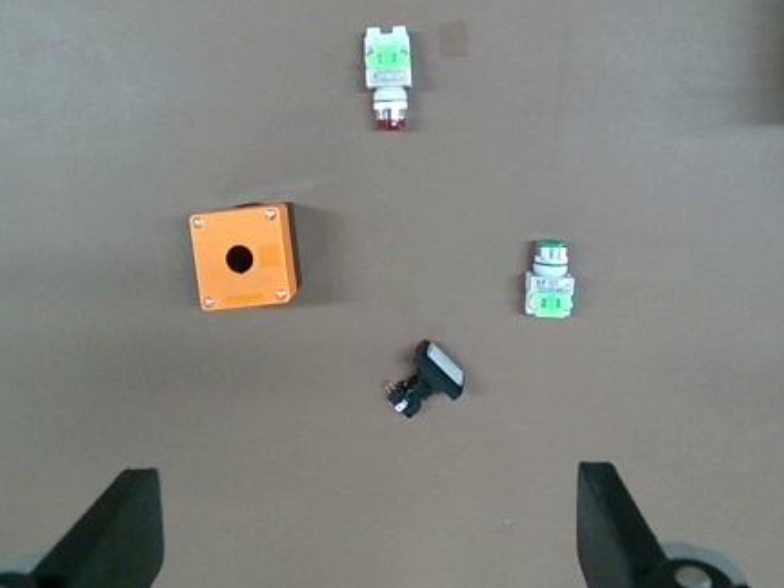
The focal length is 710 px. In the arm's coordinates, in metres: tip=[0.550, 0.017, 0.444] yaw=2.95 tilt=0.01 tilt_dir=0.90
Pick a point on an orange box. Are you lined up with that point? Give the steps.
Orange box: at (244, 244)
Going straight down, the gripper lands at: (411, 234)
Error right in the image ≈ -0.129 m
Error up in the image ≈ 0.003 m
Image right, in the arm's axes = (cos(yaw), sin(yaw)) = (cos(2.95), sin(2.95)) = (-0.982, 0.190)
Image up, in the arm's axes = (-sin(yaw), cos(yaw)) = (-0.190, -0.982)
Move = error right × image right + error up × image up = -0.129 × (-0.982, 0.190) + 0.003 × (-0.190, -0.982) = (0.126, -0.027) m
New position = tip + move = (0.550, 0.017) + (0.126, -0.027) = (0.676, -0.010) m
Length of the move = √(0.126² + (-0.027)²) = 0.129 m
Lined up (within 0.02 m)? 0.129 ≥ 0.02, so no
